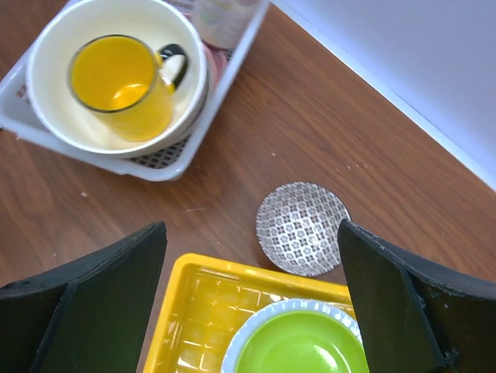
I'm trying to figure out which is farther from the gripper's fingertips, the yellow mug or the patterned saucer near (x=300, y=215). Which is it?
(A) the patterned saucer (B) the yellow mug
B
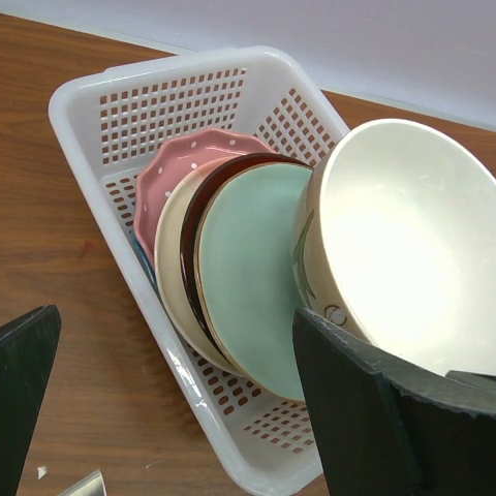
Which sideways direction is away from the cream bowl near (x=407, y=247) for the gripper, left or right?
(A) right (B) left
B
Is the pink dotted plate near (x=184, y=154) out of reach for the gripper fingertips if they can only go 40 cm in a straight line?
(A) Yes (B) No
B
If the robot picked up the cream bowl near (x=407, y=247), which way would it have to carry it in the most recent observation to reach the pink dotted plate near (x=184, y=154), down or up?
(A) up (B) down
A
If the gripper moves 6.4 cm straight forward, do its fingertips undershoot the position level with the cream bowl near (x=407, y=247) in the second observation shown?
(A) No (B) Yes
B
